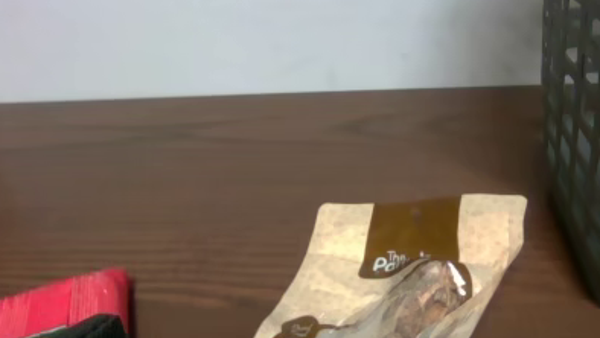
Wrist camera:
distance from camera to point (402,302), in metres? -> about 0.261 metres
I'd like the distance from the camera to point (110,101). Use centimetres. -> about 67.7 centimetres
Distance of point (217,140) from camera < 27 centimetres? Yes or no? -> no
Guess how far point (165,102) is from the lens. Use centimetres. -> about 65.3 centimetres
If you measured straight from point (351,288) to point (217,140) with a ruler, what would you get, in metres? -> about 0.274 metres
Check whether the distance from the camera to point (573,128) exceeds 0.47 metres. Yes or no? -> no
